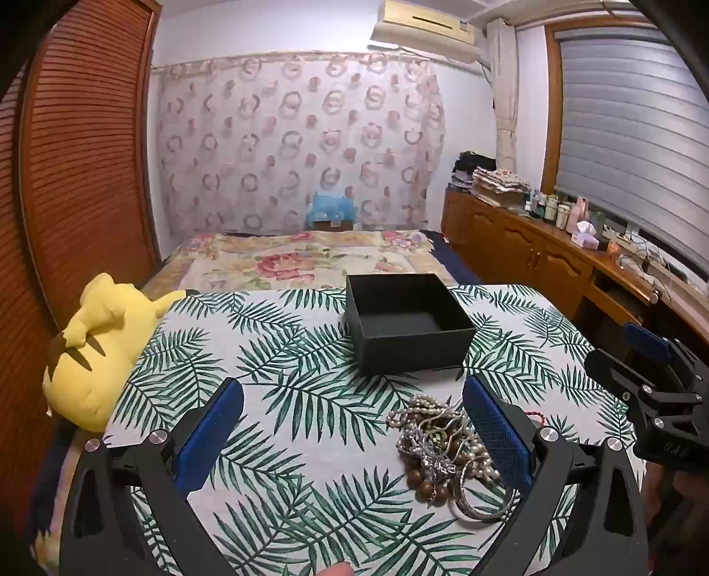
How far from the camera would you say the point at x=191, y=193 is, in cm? That's 176.1 centimeters.
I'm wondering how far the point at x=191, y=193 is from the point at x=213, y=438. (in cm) 228.0 centimeters or so.
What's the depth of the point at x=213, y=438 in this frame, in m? Around 0.076 meters.
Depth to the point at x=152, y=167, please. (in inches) The depth is 60.8 inches.
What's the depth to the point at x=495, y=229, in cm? It's 159.9 centimeters away.
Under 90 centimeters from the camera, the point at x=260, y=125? no
